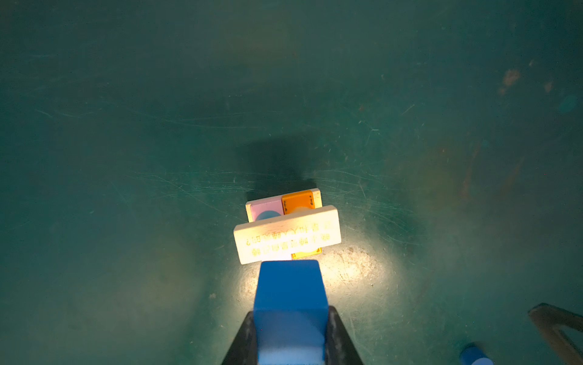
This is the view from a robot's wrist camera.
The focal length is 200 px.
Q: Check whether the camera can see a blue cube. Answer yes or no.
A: Yes
